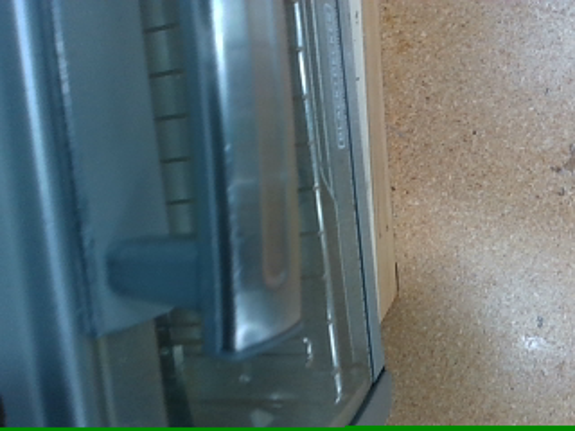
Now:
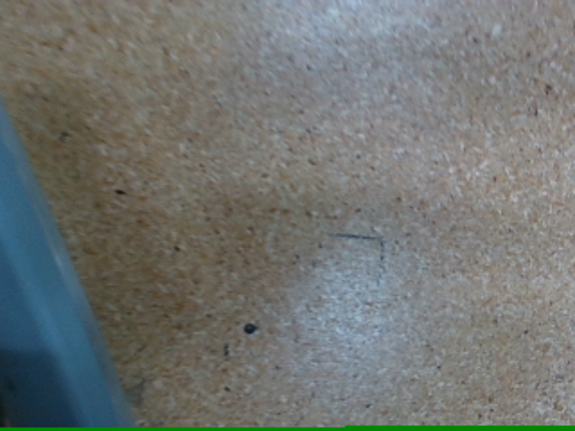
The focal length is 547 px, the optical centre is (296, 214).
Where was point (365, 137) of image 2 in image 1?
out of view
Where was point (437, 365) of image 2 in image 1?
out of view
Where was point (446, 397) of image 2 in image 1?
out of view
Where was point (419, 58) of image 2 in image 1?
out of view
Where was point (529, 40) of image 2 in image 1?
out of view
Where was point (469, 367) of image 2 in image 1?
out of view
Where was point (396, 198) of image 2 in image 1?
out of view
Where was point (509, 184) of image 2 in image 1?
out of view
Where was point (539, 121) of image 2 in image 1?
out of view
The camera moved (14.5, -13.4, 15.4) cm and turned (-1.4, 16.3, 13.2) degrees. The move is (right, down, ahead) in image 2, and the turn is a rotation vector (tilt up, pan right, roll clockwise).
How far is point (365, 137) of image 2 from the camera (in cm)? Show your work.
Match in image 1: out of view, so can't triangulate
Estimated depth ≈ 16.7 cm
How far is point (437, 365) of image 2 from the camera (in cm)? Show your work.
Match in image 1: out of view, so can't triangulate
Estimated depth ≈ 17.9 cm
